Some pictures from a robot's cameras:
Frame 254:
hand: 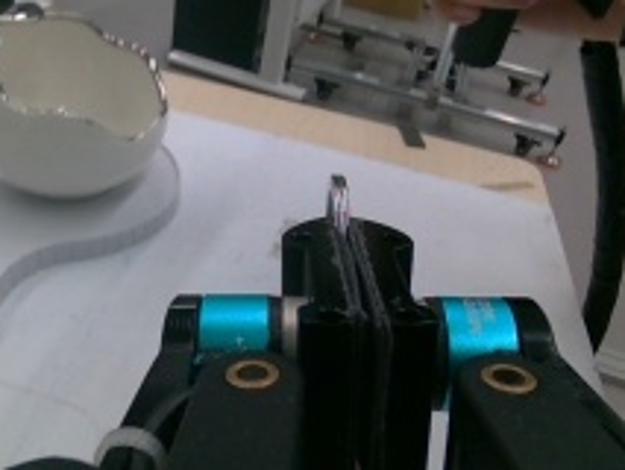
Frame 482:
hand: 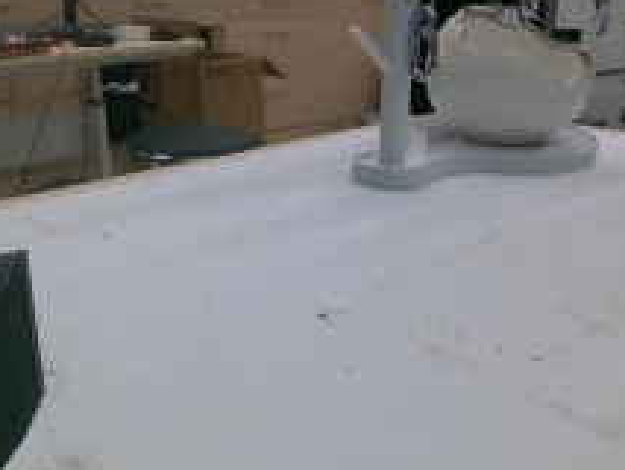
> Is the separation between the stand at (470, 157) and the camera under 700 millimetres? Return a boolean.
True
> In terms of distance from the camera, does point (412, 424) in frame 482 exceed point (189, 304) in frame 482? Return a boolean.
False
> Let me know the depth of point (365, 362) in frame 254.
Approximately 80 millimetres
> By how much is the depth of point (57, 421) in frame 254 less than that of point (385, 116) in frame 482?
171 millimetres
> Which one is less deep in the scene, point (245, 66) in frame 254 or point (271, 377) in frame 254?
Point (271, 377) in frame 254
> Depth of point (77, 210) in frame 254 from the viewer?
Approximately 411 millimetres
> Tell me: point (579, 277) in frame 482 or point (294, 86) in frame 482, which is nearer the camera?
Point (579, 277) in frame 482
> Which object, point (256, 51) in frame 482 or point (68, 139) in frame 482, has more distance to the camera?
Point (256, 51) in frame 482
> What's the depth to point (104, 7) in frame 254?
Approximately 2655 millimetres
